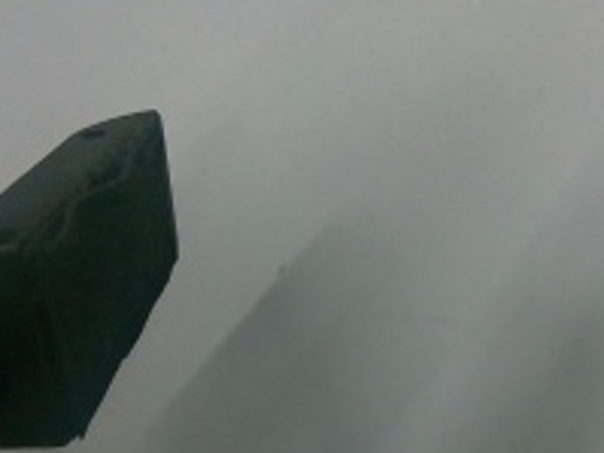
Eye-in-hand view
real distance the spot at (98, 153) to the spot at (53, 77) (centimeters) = 7
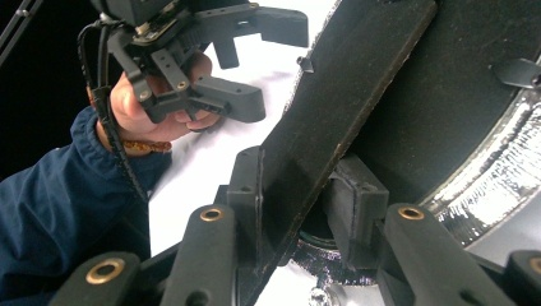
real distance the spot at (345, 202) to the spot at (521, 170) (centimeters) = 4
